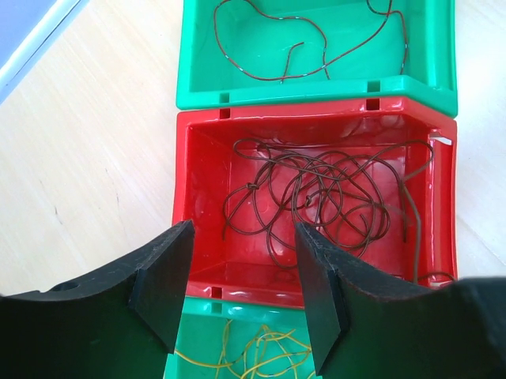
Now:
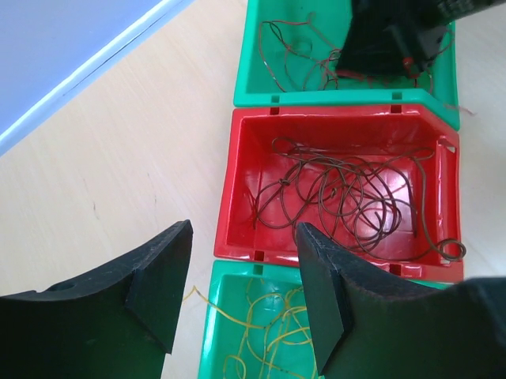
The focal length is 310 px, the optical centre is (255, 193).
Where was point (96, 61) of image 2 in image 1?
[34, 44]
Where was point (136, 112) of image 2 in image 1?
[86, 102]
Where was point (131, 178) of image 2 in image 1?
[91, 180]
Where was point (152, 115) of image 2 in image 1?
[104, 104]
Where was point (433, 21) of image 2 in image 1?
moved
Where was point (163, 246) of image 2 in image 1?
on the gripper
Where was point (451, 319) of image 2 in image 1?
on the gripper
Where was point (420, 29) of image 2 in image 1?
moved
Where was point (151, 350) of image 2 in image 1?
on the gripper
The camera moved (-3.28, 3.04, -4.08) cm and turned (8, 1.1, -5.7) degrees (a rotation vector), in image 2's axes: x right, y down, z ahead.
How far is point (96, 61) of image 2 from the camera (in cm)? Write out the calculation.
Match in image 1: (34, 44)
Lens distortion: small
With the camera's turn undone = (34, 44) rotated by (-8, -1.1, 5.7) degrees = (52, 73)
Parallax in x = 52 − 96 = -44 px
Pixels from centre = 52 − 255 = -203 px
Depth = (focal length × move right − pixels from centre × move ahead) ÷ parallax = (310 × (-3.28) − (-203) × (-4.08)) ÷ (-44) = (-1016.8 − 828.24) ÷ (-44) = -1845.04 ÷ (-44) = 41.9 cm
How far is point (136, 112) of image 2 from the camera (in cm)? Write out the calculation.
Match in image 1: (86, 102)
Lens distortion: small
With the camera's turn undone = (86, 102) rotated by (-8, -1.1, 5.7) degrees = (92, 131)
Parallax in x = 92 − 136 = -44 px
Pixels from centre = 92 − 255 = -163 px
Depth = (focal length × move right − pixels from centre × move ahead) ÷ parallax = (310 × (-3.28) − (-163) × (-4.08)) ÷ (-44) = (-1016.8 − 665.04) ÷ (-44) = -1681.84 ÷ (-44) = 38.2 cm
